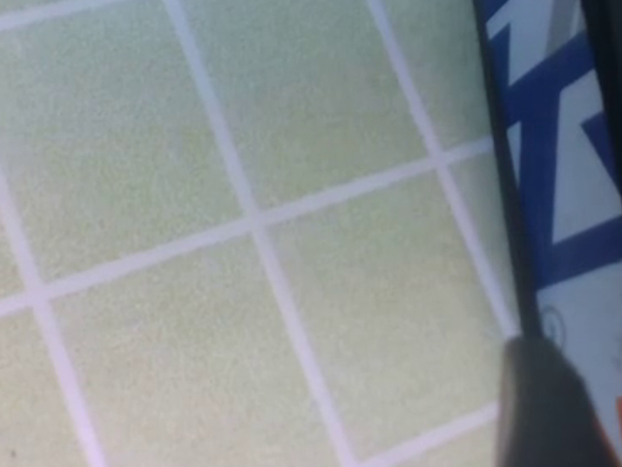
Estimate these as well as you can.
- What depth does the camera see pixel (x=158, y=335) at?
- 173 mm
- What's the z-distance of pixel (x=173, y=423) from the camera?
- 170 mm
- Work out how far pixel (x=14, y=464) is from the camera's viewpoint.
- 163 mm
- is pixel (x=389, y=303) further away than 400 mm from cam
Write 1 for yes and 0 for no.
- 0
